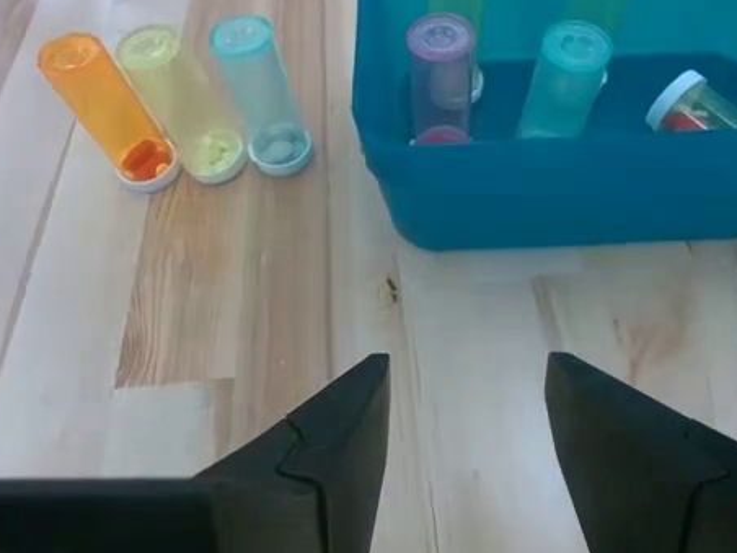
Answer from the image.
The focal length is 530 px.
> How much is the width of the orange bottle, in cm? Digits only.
2.3
